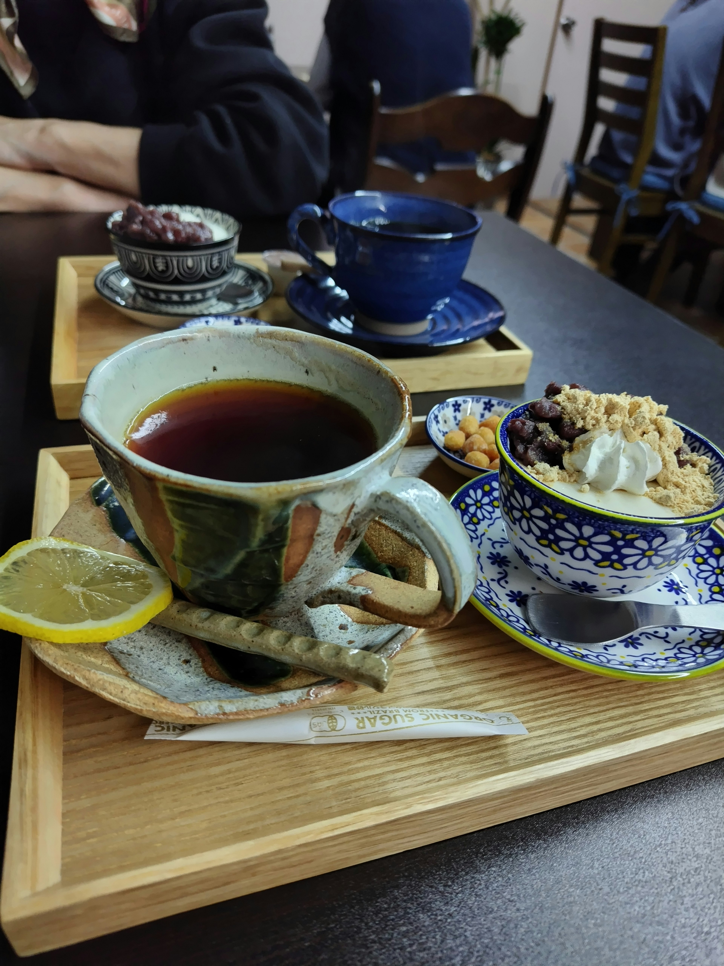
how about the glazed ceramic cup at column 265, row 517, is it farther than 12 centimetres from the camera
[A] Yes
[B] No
A

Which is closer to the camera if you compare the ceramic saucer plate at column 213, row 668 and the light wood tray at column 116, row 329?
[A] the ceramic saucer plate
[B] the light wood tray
A

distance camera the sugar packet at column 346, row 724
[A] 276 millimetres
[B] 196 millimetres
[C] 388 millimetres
A

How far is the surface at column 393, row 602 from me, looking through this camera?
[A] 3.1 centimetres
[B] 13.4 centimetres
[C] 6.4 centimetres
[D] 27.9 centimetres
D

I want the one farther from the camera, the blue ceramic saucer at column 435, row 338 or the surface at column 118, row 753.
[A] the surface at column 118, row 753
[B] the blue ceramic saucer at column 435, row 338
B

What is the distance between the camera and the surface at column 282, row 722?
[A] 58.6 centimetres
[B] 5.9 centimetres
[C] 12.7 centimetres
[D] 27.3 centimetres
D

